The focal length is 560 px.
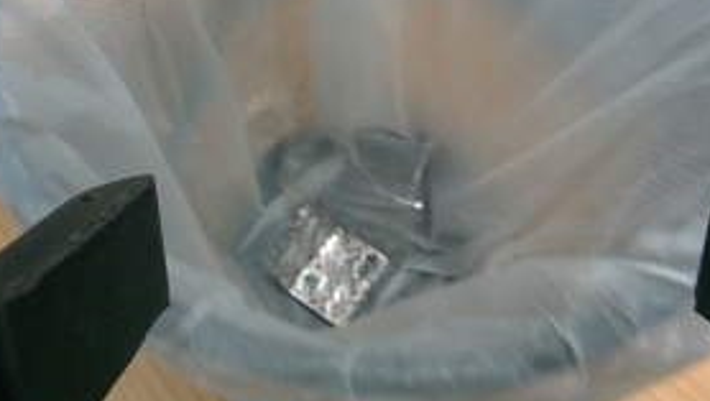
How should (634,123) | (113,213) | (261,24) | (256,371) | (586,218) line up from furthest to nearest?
(261,24)
(586,218)
(634,123)
(256,371)
(113,213)

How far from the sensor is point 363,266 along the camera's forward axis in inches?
15.17

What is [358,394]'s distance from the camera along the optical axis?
10.9cm

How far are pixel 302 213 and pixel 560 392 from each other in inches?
11.82

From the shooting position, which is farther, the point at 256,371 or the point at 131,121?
the point at 131,121

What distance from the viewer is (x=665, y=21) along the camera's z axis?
182mm

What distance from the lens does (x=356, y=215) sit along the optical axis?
39.8 cm

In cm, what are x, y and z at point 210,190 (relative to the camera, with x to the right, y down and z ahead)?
(-8.2, -0.6, 32.3)

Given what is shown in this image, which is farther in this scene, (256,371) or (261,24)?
(261,24)

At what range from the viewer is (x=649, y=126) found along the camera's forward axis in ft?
0.61

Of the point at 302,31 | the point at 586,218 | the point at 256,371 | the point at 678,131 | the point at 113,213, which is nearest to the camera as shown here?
the point at 113,213

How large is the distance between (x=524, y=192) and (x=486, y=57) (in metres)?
0.08

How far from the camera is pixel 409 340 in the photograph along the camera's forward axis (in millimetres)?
116

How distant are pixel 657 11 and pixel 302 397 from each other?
0.17 metres

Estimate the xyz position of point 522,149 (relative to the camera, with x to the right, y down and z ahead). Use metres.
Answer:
(0.086, -0.026, 0.280)

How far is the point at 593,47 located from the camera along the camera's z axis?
22.1cm

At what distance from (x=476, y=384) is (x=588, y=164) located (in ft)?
0.47

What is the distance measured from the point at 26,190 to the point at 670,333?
0.14 meters

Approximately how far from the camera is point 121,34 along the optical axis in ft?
0.70

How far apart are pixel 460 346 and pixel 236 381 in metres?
0.05

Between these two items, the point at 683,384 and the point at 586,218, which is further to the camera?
the point at 683,384

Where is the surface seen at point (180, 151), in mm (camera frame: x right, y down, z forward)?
(-87, -25, 280)

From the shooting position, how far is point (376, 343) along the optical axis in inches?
4.51
